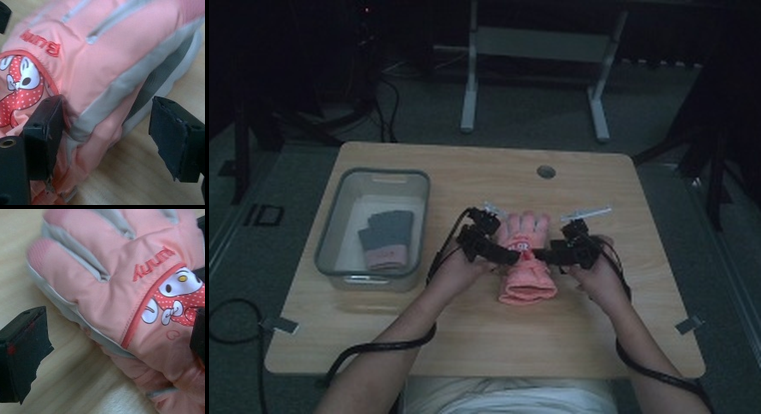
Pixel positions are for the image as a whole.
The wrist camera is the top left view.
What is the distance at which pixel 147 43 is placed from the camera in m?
0.092

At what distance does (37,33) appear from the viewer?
0.344ft

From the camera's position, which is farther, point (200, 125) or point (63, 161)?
point (63, 161)

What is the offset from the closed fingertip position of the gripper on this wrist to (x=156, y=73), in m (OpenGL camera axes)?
(0.040, 0.028, -0.030)

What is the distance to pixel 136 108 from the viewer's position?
0.146 m

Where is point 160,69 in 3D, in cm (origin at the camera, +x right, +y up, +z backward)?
(4.3, 2.5, -14.2)

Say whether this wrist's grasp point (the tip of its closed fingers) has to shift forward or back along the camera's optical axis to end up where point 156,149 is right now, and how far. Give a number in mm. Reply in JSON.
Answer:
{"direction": "forward", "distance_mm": 26}

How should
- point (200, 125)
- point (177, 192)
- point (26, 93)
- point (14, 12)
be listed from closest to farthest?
point (200, 125) < point (26, 93) < point (177, 192) < point (14, 12)

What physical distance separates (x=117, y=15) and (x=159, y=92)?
7.2 cm

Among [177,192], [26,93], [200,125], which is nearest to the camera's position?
[200,125]

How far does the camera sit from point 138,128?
0.146 m

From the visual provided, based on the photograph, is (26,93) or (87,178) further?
(87,178)

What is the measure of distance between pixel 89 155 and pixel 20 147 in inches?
2.16

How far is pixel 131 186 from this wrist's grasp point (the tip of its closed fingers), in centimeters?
5.9

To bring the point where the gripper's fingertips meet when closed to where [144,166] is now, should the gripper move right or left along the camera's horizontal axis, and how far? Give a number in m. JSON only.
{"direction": "right", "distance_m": 0.029}

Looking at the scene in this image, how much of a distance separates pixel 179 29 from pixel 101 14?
1.61 inches

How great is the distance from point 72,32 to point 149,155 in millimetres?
99

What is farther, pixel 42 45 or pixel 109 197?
pixel 109 197

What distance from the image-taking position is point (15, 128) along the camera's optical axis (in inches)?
3.18

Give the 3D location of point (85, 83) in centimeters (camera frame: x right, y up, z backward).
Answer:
(-0.9, 1.0, -9.6)

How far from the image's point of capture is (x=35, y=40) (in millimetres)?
104

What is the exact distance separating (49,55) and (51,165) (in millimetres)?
60

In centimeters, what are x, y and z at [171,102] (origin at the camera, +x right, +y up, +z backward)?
(3.3, 0.0, -9.3)

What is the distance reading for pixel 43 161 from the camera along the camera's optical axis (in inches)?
2.64

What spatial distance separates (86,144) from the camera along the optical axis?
4.14 inches

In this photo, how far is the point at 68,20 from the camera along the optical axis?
0.105 metres

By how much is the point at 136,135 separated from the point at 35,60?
9.1 centimetres
